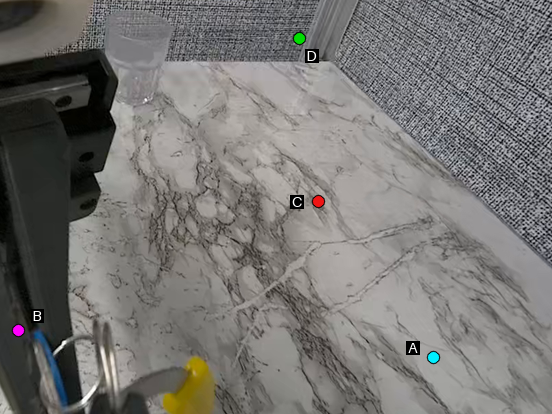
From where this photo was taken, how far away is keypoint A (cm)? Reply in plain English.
Keypoint A sits about 44.9 cm away.
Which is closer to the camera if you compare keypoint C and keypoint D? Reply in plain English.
That would be keypoint C.
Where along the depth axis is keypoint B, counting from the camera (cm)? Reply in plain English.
That's 10.8 cm.
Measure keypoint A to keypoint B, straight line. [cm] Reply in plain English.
Best guess: 39.5 cm.
